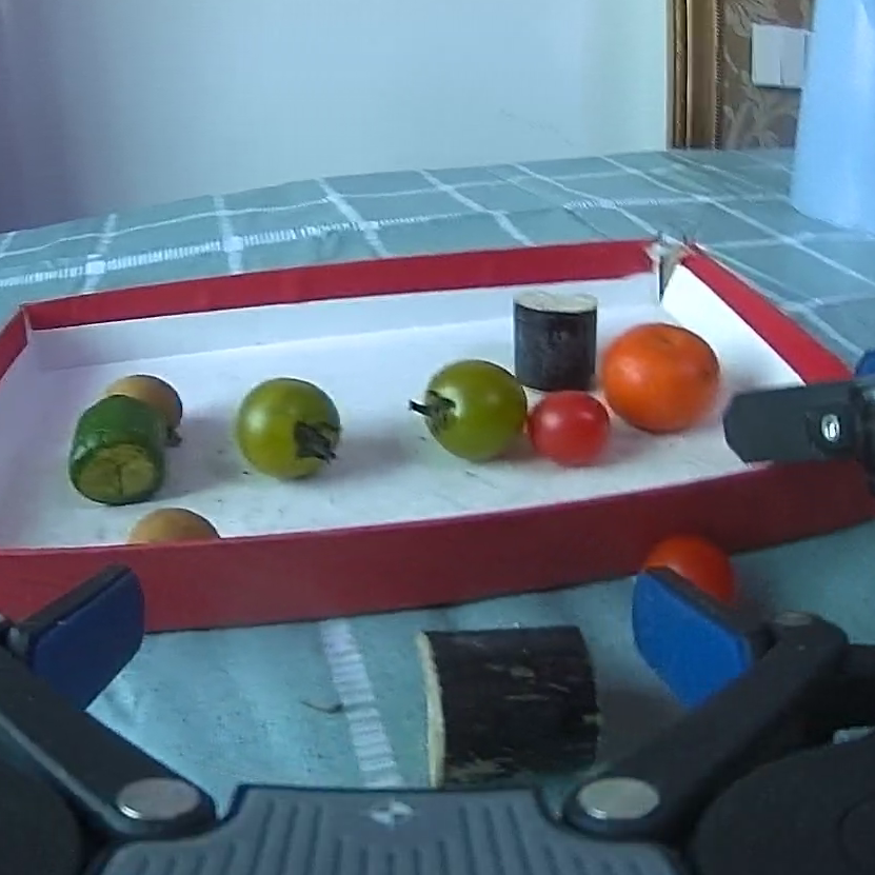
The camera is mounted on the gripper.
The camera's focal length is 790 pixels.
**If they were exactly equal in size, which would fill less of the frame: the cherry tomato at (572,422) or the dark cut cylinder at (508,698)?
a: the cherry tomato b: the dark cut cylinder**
a

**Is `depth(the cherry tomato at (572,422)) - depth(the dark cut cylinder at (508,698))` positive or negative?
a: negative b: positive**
b

